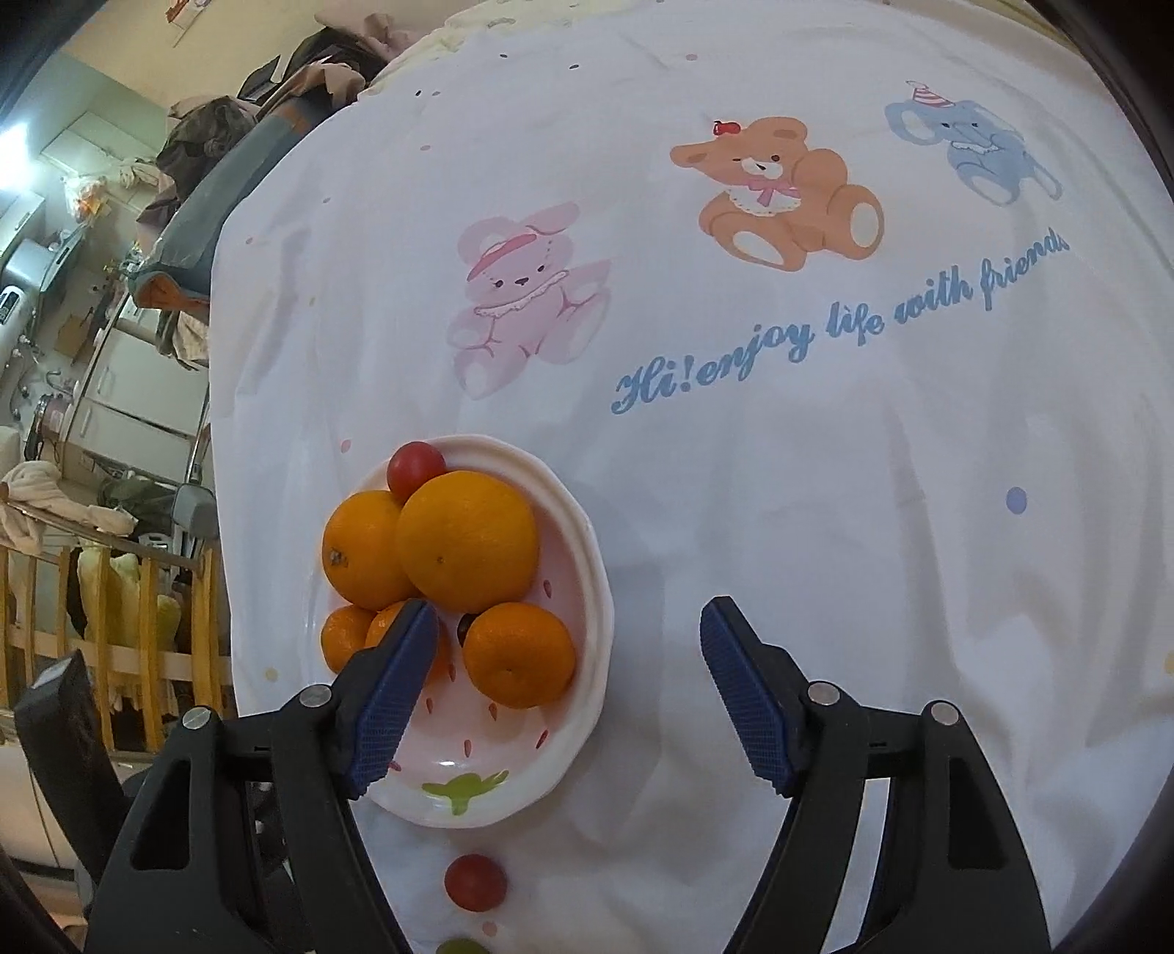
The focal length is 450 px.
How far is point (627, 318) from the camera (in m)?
0.211
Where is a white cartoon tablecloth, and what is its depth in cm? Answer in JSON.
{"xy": [734, 367], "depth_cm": 17.8}
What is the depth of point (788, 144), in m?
0.190
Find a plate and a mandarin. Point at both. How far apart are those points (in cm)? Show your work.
Plate: at (580, 704), depth ≈ 15.9 cm
Mandarin: at (519, 655), depth ≈ 16.0 cm
Difference across the image ≈ 3.0 cm
Depth difference = 16.0 − 15.9 = 0.1 cm
Straight-line distance = √(difference across the image² + depth difference²) = √(3.0² + 0.1²) = 3.0 cm
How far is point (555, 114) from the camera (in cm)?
29.3
